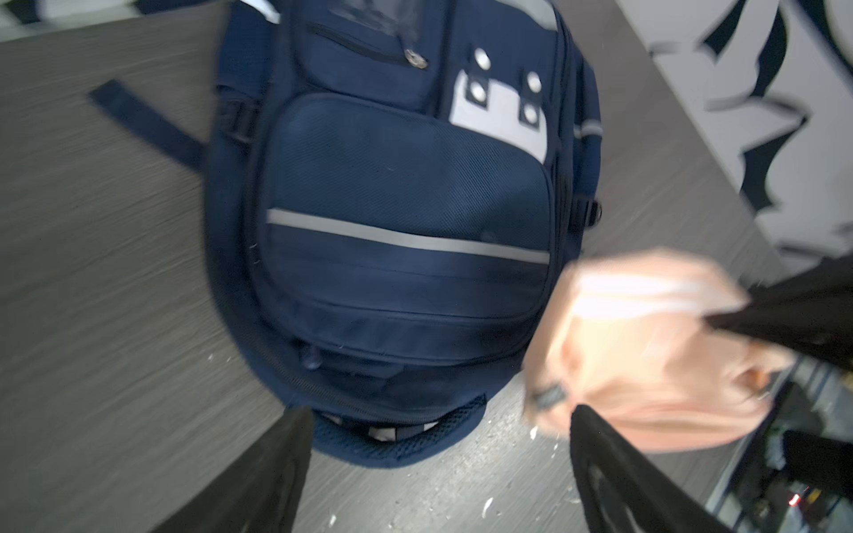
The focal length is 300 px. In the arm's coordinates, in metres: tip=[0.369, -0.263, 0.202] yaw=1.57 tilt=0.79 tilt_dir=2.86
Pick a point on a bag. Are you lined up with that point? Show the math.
Bag: at (401, 158)
Spot straight below the gripper: (382, 384)
Gap right in the image ≈ 0.007 m
Gap up in the image ≈ 0.165 m
Image right, in the arm's axes = (cos(yaw), sin(yaw)) = (cos(1.57), sin(1.57)) = (0.001, 1.000)
Image up, in the arm's axes = (-sin(yaw), cos(yaw)) = (-1.000, 0.001)
Move = gap right × image right + gap up × image up = 0.007 × (0.001, 1.000) + 0.165 × (-1.000, 0.001) = (-0.165, 0.007) m
Goal = tip + move = (0.369, -0.263) + (-0.165, 0.007) = (0.204, -0.256) m
Length of the move = √((-0.165)² + 0.007²) = 0.165 m
Lined up (within 0.02 m)? 0.165 ≥ 0.02, so no
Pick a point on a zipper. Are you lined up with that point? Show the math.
Zipper: at (410, 58)
Spot straight below the gripper: (382, 384)
Gap right in the image ≈ 0.013 m
Gap up in the image ≈ 0.266 m
Image right, in the arm's axes = (cos(yaw), sin(yaw)) = (cos(1.57), sin(1.57)) = (0.001, 1.000)
Image up, in the arm's axes = (-sin(yaw), cos(yaw)) = (-1.000, 0.001)
Move = gap right × image right + gap up × image up = 0.013 × (0.001, 1.000) + 0.266 × (-1.000, 0.001) = (-0.266, 0.013) m
Goal = tip + move = (0.369, -0.263) + (-0.266, 0.013) = (0.103, -0.250) m
Length of the move = √((-0.266)² + 0.013²) = 0.266 m
Lined up (within 0.02 m)? 0.266 ≥ 0.02, so no
